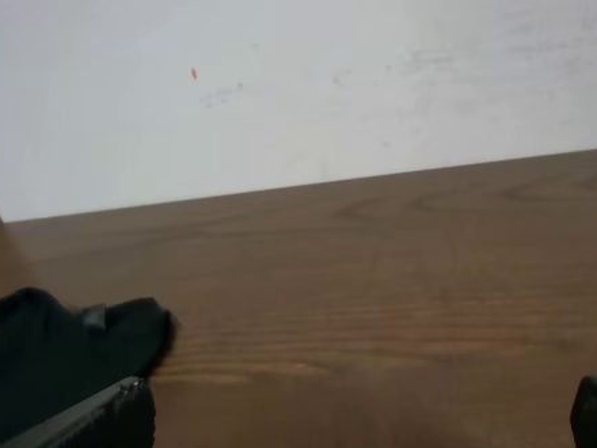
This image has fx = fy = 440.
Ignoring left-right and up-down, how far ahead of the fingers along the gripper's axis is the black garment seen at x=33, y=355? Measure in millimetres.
Approx. 193mm.
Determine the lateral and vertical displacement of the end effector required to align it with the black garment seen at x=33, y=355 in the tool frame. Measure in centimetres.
Shift 24.8cm left and 15.2cm down.
